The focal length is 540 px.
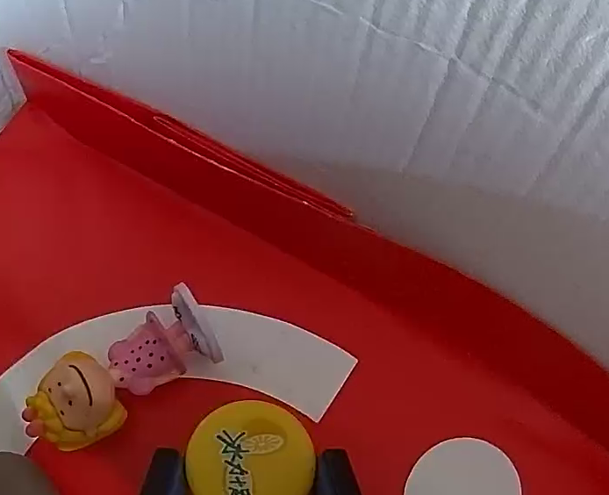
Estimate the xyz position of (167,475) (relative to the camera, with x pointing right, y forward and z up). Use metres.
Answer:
(-0.027, 0.100, -0.045)

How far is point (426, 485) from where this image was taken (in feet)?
0.466

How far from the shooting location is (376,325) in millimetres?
168

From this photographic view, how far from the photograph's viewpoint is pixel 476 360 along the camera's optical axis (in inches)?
6.54

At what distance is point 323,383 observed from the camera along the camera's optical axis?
15.3 centimetres

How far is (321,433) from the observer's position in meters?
0.145

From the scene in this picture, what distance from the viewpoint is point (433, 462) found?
0.480 feet

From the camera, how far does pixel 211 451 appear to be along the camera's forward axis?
110 mm

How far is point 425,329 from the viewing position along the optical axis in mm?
169

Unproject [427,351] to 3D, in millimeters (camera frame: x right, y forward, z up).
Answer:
(39, 166, -32)

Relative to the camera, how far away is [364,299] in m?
0.172
